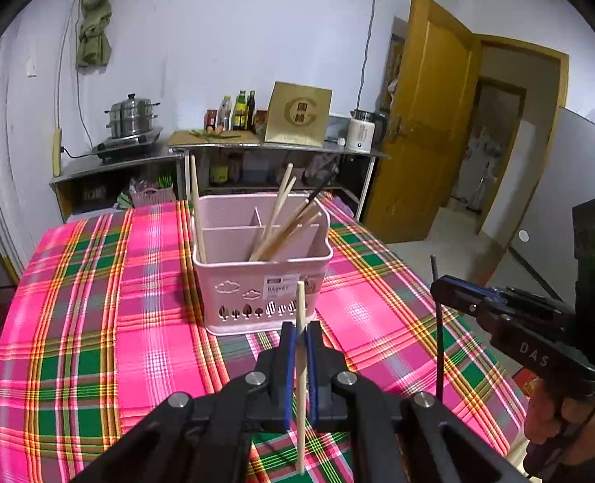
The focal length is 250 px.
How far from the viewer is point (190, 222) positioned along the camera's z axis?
0.482 m

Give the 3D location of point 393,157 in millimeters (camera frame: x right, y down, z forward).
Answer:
(603, -540, 1439)

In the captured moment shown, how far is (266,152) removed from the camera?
1461mm

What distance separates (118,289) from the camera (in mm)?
301

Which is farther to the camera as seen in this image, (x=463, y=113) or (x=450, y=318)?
(x=463, y=113)

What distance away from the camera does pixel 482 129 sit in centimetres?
262.1

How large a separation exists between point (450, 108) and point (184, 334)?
6.479 feet

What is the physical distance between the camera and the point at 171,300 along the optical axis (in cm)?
30.8

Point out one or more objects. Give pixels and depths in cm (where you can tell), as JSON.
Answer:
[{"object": "counter", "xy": [100, 310], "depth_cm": 26.2}, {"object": "pale chopstick", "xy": [301, 391]}, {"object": "pink basket", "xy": [262, 265], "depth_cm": 23.8}]

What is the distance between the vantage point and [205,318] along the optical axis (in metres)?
0.287

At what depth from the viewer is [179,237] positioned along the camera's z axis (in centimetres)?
43.3

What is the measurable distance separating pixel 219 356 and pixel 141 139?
107.7cm

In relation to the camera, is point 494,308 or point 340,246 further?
point 340,246

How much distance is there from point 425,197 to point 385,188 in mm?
492

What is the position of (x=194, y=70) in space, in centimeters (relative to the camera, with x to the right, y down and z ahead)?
(-59.2, -100.9, 111.2)

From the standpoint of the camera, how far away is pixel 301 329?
0.113m

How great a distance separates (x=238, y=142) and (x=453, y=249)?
207.7 cm

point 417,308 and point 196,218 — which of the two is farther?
point 417,308
